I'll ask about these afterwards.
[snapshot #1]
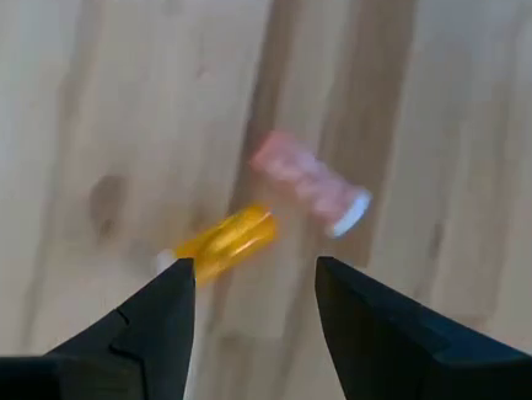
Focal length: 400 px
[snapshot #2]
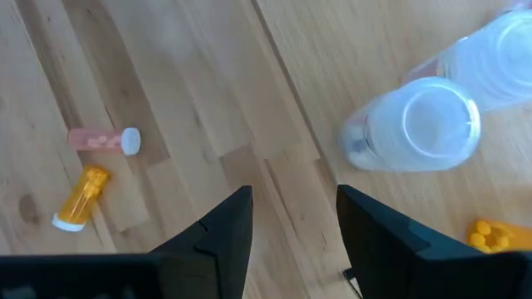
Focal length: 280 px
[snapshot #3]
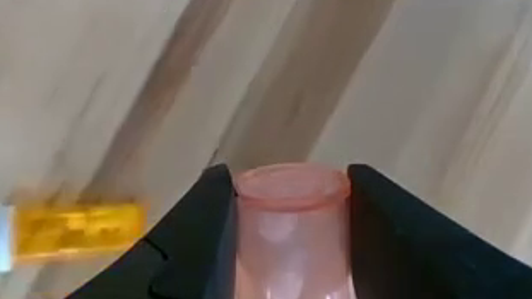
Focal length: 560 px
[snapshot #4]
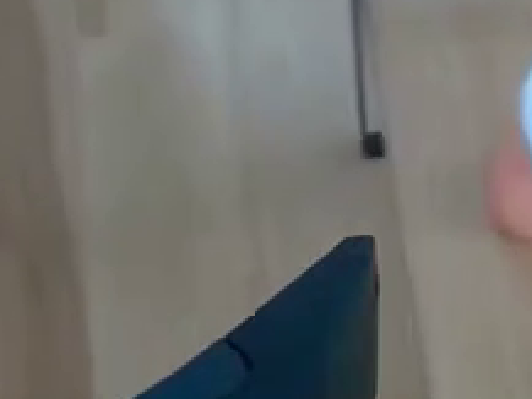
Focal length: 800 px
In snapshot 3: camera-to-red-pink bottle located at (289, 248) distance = 3.7 in
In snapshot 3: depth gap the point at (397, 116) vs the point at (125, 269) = 8.5 in
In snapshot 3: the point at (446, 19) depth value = 11.0 in
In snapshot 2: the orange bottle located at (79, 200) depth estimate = 10.7 in
